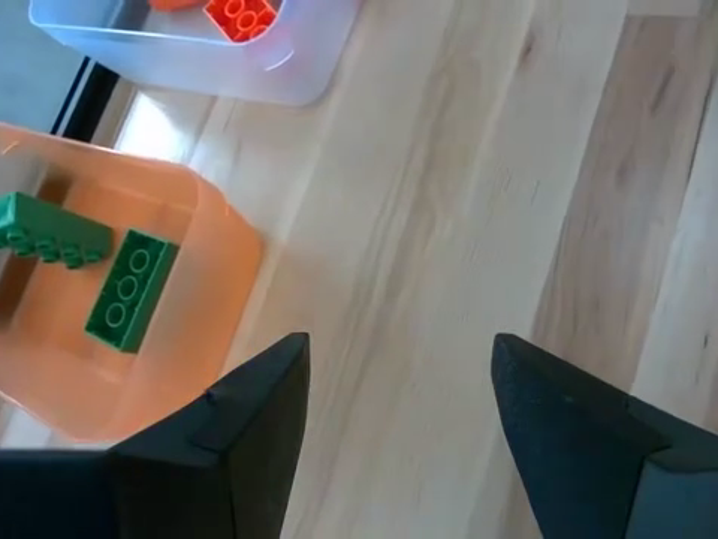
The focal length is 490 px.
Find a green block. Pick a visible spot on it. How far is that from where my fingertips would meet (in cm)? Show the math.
Where the fingertips would meet: at (410, 359), depth ~ 11.0 cm
Green block: at (120, 315), depth ~ 26.7 cm
Forward = object depth - fingertip depth = 26.7 - 11.0 = 15.7 cm
Right of the fingertips ~ -14.6 cm
Down from the fingertips ~ 0.4 cm
Straight-line distance = sqrt(forward**2 + right**2 + down**2) = sqrt(15.7**2 + (-14.6)**2 + 0.4**2) = 21.4 cm
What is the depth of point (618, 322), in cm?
19.8
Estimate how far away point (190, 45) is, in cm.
24.2
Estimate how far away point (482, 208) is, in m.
0.230
